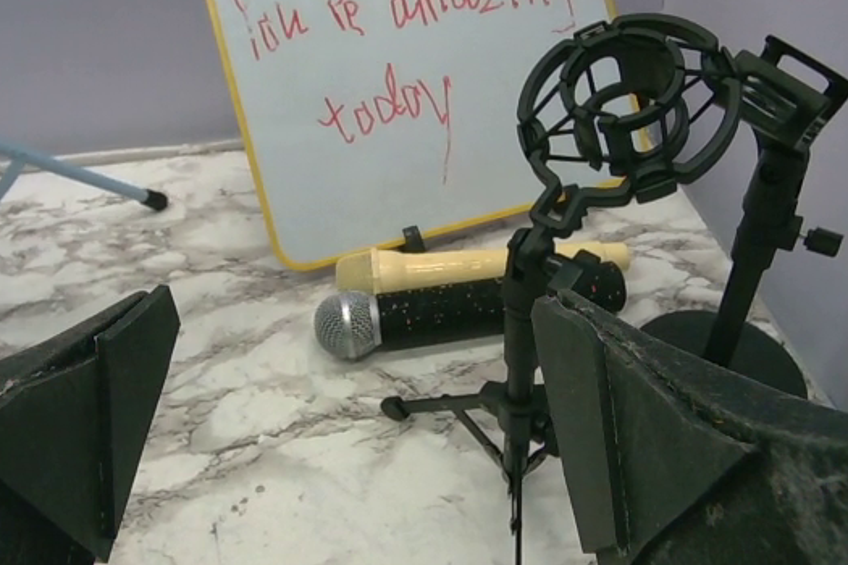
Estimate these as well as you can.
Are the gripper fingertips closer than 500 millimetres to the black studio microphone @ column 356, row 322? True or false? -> true
